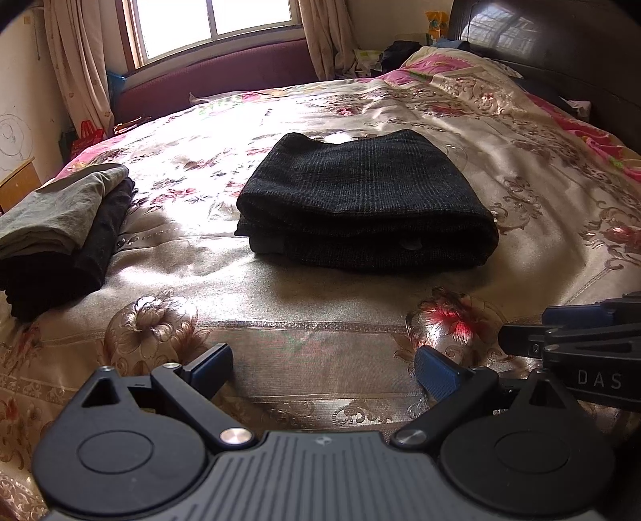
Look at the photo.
### Find the depth of the shiny beige floral bedspread at pixel (280, 304). (Unit: mm) Answer in a sentence.
The shiny beige floral bedspread at pixel (280, 304) is at a depth of 198 mm.

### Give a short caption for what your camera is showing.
Folded clothes on a sunlit bed

### The spot at pixel (302, 211) is how far from the camera in mm? Answer in a sentence.
The camera sees the spot at pixel (302, 211) at a depth of 230 mm.

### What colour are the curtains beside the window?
Pale pinkish beige

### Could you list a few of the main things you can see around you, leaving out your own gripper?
Bed, folded clothes, window, curtains

### Measure the spot at pixel (435, 209) to the shiny beige floral bedspread at pixel (280, 304), straight line. (Unit: mm) Answer in a sentence.
The shiny beige floral bedspread at pixel (280, 304) lies at a distance from the spot at pixel (435, 209) of about 134 mm.

### How much extra distance from the camera does the spot at pixel (199, 132) have compared with the spot at pixel (550, 142) in mm? Answer in a sentence.
Compared with the spot at pixel (550, 142), the spot at pixel (199, 132) is farther from the lens by 242 mm.

